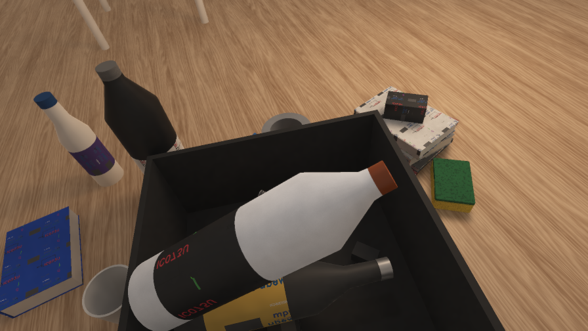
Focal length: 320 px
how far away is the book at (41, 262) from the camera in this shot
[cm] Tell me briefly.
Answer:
Estimated at 57.4 cm.
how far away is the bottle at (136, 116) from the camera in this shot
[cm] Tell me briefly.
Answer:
Estimated at 48.8 cm.
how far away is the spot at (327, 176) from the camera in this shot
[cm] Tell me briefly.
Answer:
Estimated at 31.1 cm.
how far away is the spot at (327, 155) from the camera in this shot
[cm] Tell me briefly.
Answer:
Estimated at 59.9 cm.
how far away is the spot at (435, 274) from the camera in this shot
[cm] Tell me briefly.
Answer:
Estimated at 43.1 cm.
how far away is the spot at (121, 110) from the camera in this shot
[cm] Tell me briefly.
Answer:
Estimated at 48.0 cm.
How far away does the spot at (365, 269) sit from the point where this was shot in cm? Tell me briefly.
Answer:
Roughly 44.4 cm.
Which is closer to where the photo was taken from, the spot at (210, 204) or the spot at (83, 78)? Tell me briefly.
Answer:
The closer one is the spot at (210, 204).
